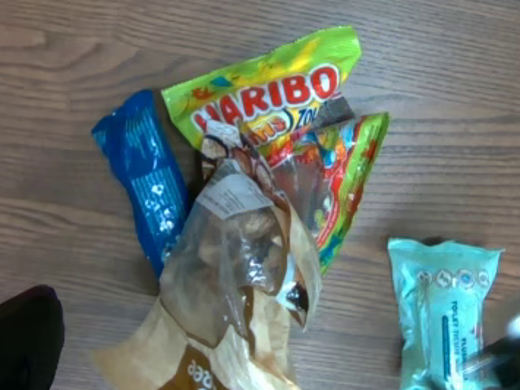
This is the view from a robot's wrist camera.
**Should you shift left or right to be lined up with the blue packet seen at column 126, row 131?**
left

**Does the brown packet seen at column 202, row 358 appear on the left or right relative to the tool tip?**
left

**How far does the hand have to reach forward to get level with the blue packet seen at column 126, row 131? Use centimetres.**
20.7

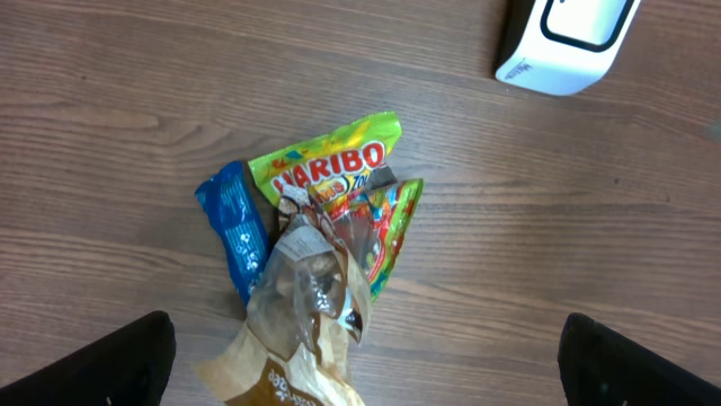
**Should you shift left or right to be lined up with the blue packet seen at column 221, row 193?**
left

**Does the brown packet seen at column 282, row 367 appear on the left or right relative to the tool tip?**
left

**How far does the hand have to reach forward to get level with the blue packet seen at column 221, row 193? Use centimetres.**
20.4

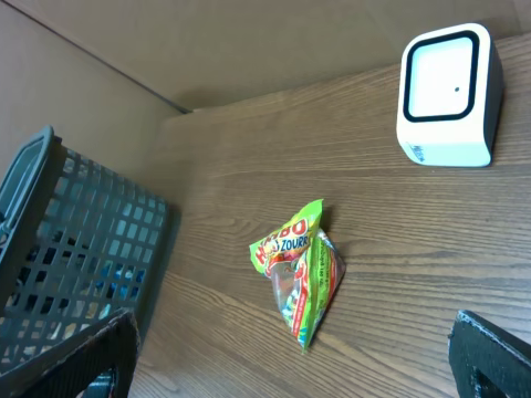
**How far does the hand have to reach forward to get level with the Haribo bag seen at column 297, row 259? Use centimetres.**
29.2

